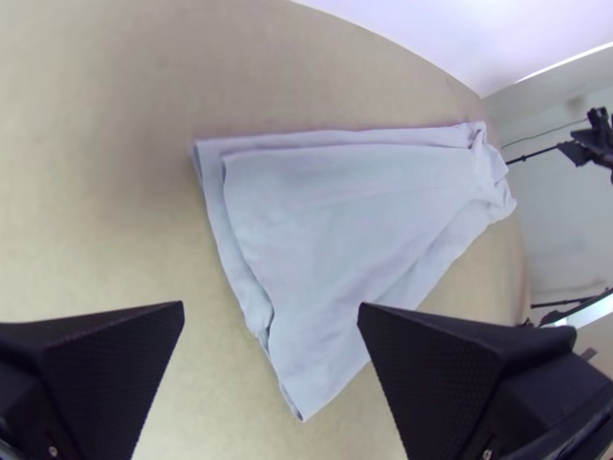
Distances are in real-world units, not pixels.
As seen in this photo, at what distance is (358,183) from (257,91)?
0.12 metres

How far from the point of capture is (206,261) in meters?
0.18

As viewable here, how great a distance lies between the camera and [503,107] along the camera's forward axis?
116.4 centimetres

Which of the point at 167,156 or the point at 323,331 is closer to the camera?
the point at 167,156

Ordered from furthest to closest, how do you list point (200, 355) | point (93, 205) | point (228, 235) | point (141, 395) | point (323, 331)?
point (323, 331), point (228, 235), point (200, 355), point (93, 205), point (141, 395)

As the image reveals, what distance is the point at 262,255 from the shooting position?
0.20 meters

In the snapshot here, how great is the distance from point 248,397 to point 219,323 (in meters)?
0.06

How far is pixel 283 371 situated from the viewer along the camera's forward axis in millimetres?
202

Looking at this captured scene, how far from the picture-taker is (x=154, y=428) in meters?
0.14

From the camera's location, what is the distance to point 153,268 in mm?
162

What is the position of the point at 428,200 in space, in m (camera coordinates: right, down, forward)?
(0.152, -0.036, 0.341)

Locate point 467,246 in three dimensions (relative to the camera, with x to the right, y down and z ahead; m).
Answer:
(0.243, 0.024, 0.395)

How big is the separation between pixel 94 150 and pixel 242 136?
0.11 m

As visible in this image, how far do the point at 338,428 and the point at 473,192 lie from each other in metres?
0.41

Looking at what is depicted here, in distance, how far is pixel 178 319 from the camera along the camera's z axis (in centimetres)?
9.6

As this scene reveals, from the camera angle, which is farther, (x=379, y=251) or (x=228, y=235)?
(x=379, y=251)

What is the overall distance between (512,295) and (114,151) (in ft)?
2.64

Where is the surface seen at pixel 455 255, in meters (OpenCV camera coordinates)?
(0.205, 0.034, 0.364)

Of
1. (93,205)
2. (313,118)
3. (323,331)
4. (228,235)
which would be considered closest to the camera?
(93,205)

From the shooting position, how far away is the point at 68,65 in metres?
0.14

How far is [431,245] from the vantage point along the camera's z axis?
0.33m

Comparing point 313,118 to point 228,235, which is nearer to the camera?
point 228,235

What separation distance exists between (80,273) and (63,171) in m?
0.07
